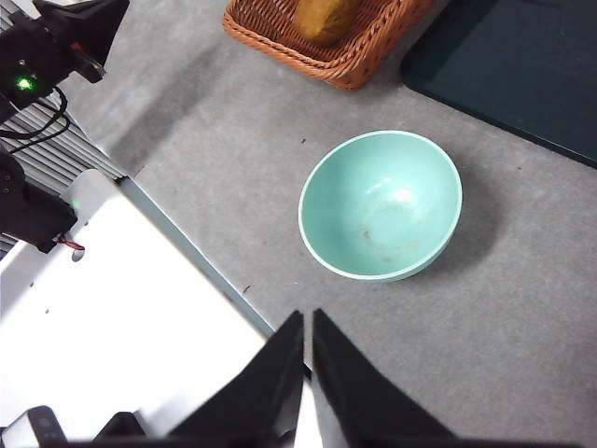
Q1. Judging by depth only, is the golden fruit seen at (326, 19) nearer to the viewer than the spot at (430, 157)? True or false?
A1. False

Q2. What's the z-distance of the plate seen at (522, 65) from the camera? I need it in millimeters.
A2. It's 360 millimeters away.

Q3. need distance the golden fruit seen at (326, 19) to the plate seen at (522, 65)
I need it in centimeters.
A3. I'd say 18.4 centimeters.

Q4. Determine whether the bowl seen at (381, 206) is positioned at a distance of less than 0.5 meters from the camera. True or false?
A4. True

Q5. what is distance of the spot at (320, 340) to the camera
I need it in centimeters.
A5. I'd estimate 10.0 centimeters.

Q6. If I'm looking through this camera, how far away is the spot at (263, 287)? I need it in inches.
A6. It's roughly 14.8 inches from the lens.

